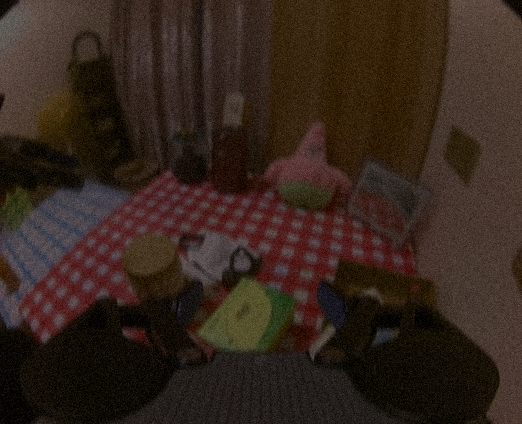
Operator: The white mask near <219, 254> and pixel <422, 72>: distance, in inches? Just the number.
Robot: 28.4
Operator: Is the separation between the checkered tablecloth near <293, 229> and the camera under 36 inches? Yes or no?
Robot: yes
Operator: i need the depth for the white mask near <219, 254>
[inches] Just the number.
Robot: 20.2
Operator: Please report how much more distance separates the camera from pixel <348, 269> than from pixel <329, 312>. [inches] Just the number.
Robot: 13.1
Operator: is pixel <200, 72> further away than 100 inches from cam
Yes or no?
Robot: no
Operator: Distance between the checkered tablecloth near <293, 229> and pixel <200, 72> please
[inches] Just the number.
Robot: 59.4
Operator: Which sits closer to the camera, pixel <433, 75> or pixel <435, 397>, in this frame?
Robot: pixel <435, 397>
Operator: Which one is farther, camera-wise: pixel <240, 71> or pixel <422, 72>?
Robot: pixel <240, 71>
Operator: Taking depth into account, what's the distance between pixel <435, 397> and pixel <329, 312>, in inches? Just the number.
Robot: 3.1
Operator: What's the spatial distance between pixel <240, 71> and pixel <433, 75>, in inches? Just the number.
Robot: 49.5
